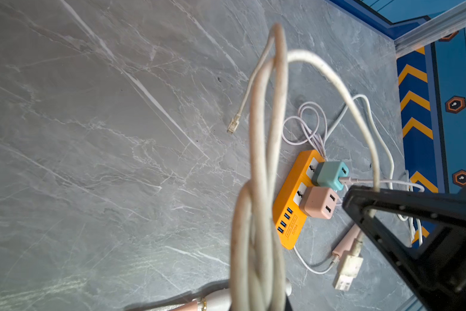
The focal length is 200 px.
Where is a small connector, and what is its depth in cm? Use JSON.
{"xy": [350, 264], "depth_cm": 15.4}
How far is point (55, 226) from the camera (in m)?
0.19
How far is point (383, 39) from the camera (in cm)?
57.6
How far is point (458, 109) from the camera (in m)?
0.56
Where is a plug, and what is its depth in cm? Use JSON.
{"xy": [320, 198], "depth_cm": 29.6}
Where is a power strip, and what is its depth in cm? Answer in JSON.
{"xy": [290, 218], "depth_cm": 31.0}
